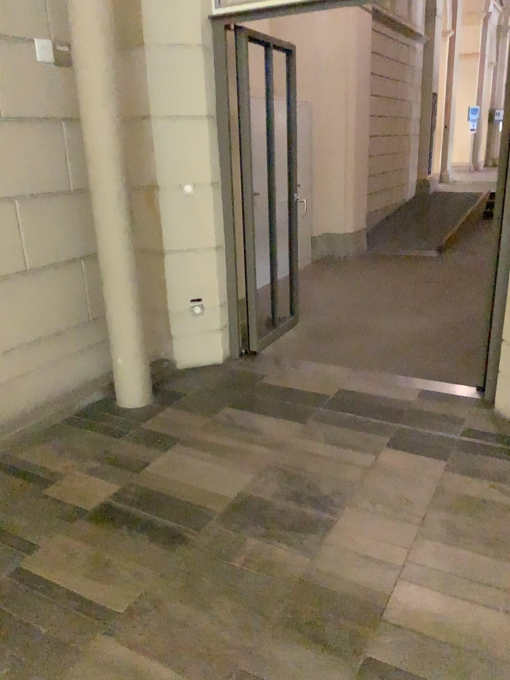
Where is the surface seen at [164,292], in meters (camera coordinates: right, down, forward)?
(-0.61, -0.30, 3.75)

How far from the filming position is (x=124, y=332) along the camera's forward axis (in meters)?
3.22

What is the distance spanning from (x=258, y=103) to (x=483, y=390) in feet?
7.90

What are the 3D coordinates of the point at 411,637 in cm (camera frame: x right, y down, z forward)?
(48, 92, 173)

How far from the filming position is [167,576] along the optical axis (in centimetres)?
202

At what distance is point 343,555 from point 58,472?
140 centimetres

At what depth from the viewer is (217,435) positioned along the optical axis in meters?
3.00

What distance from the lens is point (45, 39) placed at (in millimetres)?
3039

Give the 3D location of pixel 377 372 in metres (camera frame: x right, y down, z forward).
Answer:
(0.79, 0.22, 3.71)

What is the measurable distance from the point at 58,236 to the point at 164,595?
86.0 inches

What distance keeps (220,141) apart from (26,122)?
1.15m

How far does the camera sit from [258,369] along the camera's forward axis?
3.88 metres

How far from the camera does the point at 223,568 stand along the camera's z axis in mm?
2047

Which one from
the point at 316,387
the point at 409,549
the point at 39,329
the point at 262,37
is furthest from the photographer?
the point at 262,37

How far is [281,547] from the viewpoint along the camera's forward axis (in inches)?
84.5

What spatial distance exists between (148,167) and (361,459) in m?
2.17

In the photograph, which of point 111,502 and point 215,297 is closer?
point 111,502

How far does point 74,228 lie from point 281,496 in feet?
6.69

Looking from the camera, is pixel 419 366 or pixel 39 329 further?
pixel 419 366

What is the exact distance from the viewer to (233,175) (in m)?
3.74

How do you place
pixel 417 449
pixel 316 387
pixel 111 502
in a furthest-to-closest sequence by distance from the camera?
1. pixel 316 387
2. pixel 417 449
3. pixel 111 502

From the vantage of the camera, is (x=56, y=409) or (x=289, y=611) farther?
(x=56, y=409)

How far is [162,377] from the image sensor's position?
150 inches
